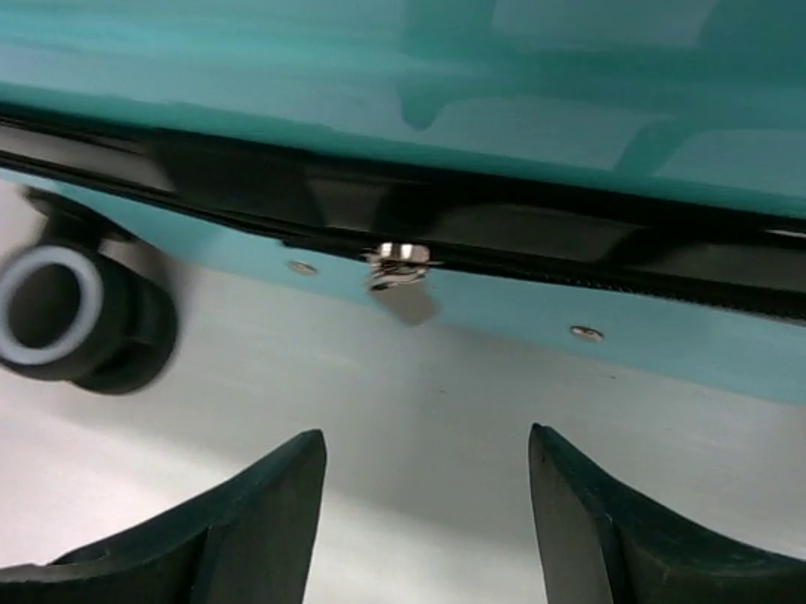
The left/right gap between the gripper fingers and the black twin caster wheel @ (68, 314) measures 14.5 centimeters to the left.
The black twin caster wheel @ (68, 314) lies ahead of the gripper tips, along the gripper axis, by 8.6 centimeters.
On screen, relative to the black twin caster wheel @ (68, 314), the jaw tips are lower.
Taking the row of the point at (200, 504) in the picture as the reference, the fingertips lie above it.
